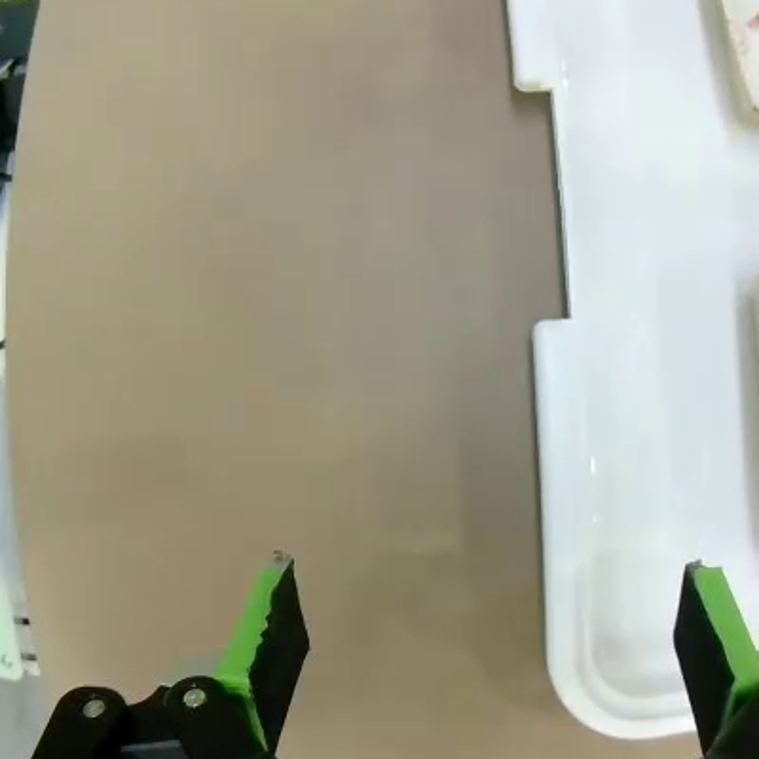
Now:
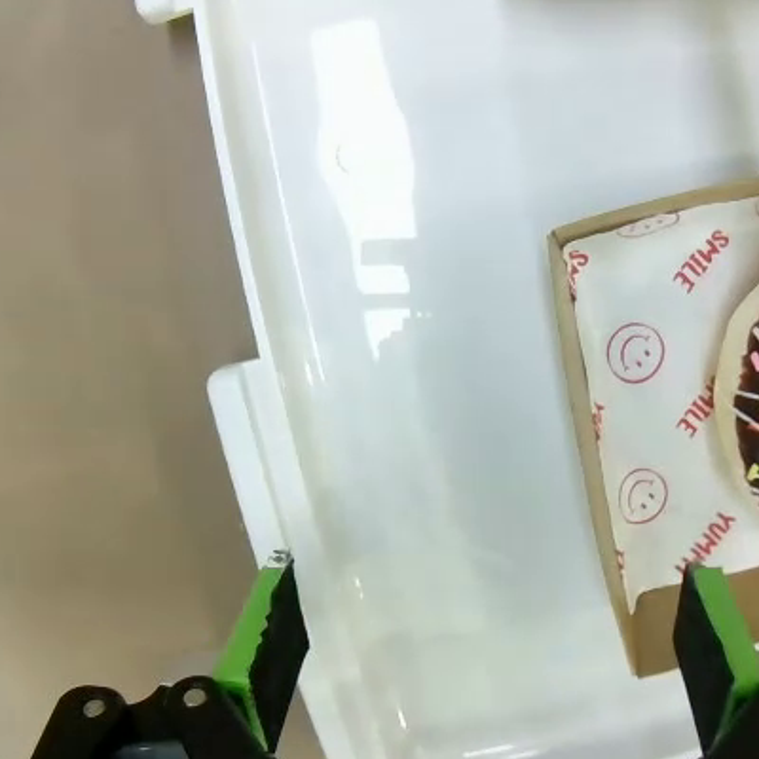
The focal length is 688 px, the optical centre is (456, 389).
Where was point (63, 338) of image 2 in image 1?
[396, 290]
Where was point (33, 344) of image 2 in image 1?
[367, 289]
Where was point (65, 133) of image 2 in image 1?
[424, 146]
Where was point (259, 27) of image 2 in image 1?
[580, 113]
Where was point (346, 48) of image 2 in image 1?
[634, 141]
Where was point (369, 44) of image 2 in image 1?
[648, 142]
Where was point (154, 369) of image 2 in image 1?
[468, 324]
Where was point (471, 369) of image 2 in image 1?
[690, 357]
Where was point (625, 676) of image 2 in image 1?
[758, 606]
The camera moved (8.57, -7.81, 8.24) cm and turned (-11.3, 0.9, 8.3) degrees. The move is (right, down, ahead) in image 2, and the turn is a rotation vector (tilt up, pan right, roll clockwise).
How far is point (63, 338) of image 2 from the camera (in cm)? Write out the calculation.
Match in image 1: (396, 290)
Lens distortion: too large to triangulate
Depth: about 19.6 cm
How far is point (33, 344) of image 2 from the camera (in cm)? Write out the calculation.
Match in image 1: (367, 289)
Lens distortion: too large to triangulate
Depth: about 19.6 cm
